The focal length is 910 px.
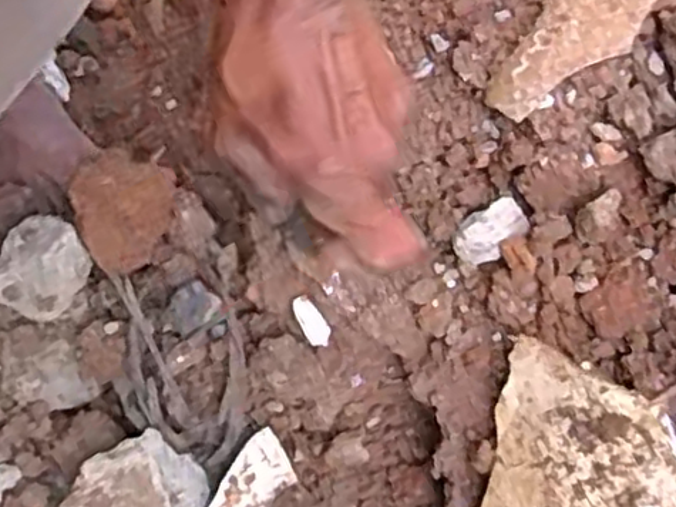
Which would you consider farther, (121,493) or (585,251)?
(121,493)

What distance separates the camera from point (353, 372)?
0.59m

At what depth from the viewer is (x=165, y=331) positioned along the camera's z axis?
623mm

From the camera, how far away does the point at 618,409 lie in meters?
0.43

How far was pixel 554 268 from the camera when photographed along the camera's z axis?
1.559 feet

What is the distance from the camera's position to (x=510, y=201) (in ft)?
1.58

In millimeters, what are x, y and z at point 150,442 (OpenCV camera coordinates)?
(-122, 121, 588)

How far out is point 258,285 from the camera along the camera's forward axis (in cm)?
60.8

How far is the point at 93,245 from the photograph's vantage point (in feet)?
1.95

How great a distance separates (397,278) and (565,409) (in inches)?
4.90

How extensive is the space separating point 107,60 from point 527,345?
476mm

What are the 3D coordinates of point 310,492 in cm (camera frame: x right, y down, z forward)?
(-1.9, 15.7, 60.8)

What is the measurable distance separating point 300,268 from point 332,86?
221mm

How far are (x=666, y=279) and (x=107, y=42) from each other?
522mm

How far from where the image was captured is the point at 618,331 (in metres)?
0.47

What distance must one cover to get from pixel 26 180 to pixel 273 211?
36.5cm

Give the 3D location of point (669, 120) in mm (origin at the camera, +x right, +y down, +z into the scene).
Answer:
(157, -64, 435)

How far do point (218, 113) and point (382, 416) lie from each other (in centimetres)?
28.5

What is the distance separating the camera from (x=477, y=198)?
19.57 inches
